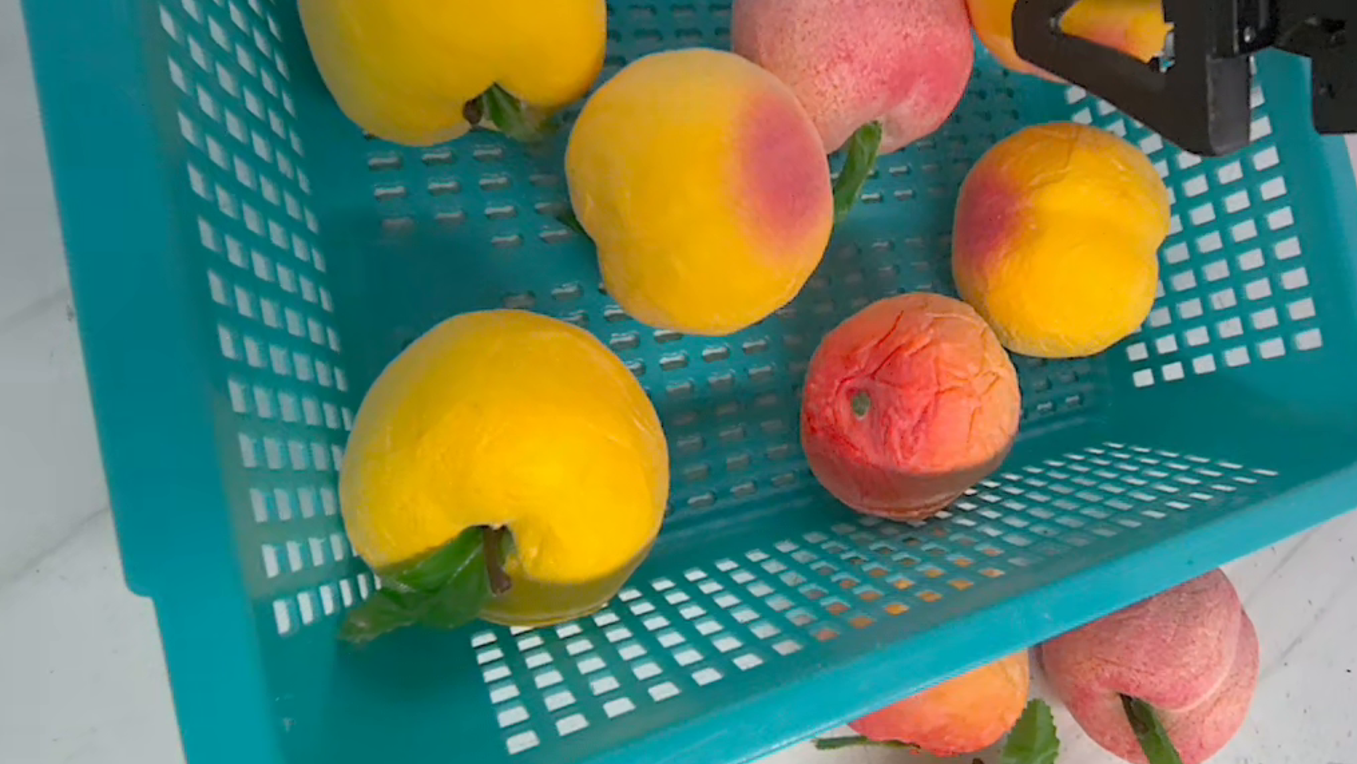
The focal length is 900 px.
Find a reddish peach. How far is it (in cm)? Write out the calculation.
Position in the image: (913, 408)
Edges: (816, 475), (995, 335)
Apparent size = sqrt((995 - 816)^2 + (475 - 335)^2) = 227 px
Physical size: about 6.9 cm
Distance = focal length * physical size / apparent size = 900 * 6.9 / 227 = 27.4 cm
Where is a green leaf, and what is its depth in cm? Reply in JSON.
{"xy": [1137, 709], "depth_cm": 30.9}
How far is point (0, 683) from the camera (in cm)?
22.2
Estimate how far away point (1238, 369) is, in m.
0.341
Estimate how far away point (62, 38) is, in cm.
15.7
